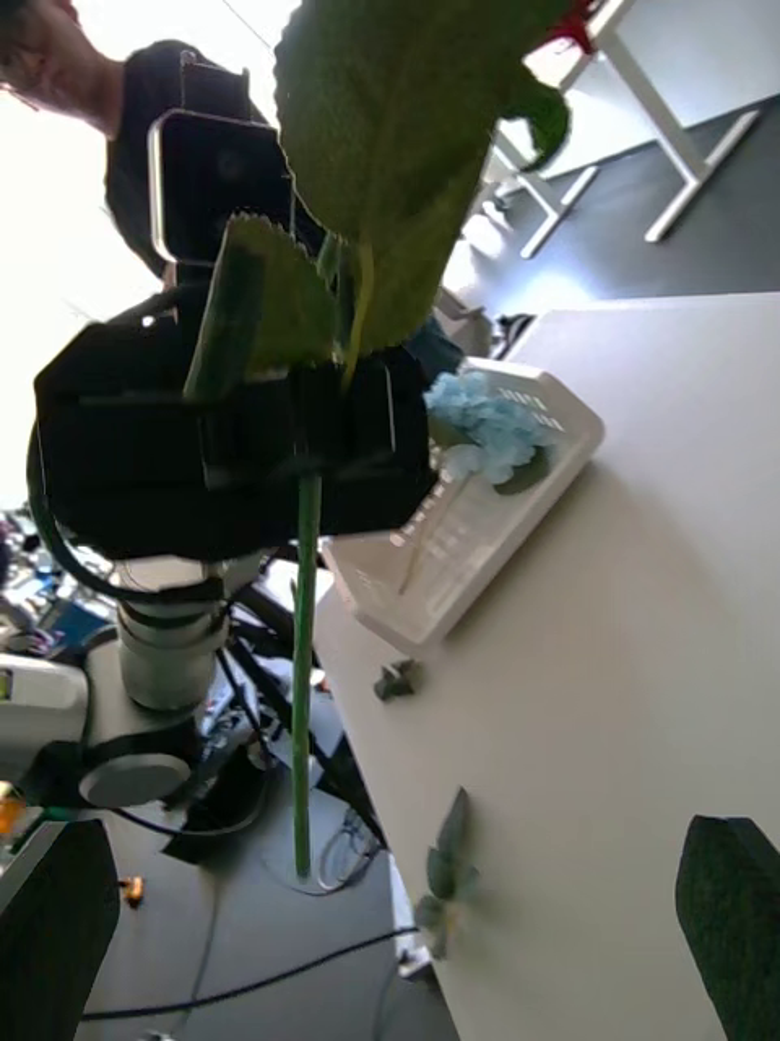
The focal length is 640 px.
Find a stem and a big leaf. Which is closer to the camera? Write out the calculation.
Stem: at (309, 493), depth: about 16.1 cm
Big leaf: at (390, 132), depth: about 10.4 cm
Depths: 10.4 < 16.1
Answer: big leaf
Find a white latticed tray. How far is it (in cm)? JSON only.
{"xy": [415, 588], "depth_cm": 91.0}
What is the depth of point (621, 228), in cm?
278.9
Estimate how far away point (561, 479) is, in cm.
74.4
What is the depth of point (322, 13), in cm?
9.0
